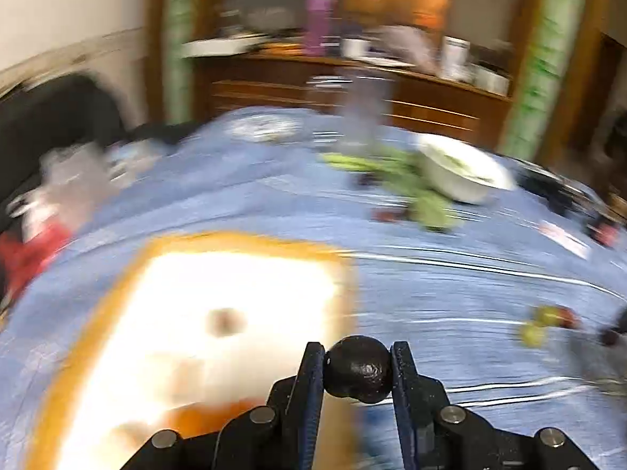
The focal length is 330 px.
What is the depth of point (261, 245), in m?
0.271
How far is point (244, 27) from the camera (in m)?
1.055
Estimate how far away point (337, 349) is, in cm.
11.6
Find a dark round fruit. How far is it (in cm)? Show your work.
Location: (359, 369)
Edges: (358, 335), (358, 401)
Span in pixels = 401 - 335 = 66 px
True span: about 2.4 cm
Depth = focal length * true span / span in pixels = 330 * 2.4 / 66 = 12.0 cm
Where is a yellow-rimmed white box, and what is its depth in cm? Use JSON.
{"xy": [154, 324], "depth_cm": 23.1}
